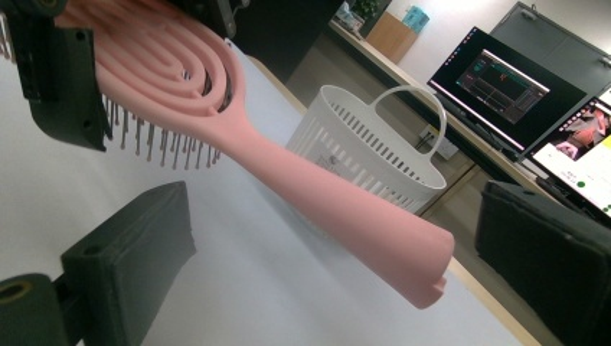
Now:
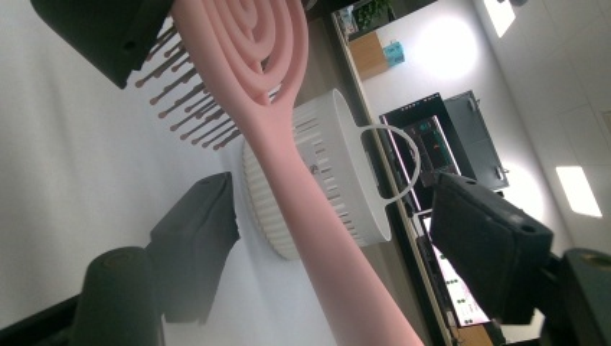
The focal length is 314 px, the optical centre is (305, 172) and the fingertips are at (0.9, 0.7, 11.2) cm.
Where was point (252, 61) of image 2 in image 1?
[189, 93]
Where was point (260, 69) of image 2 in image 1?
[198, 95]
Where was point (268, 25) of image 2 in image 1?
[195, 64]
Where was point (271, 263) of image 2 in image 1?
[338, 254]
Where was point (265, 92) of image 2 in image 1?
[210, 107]
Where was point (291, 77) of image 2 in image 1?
[234, 88]
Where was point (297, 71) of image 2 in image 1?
[236, 82]
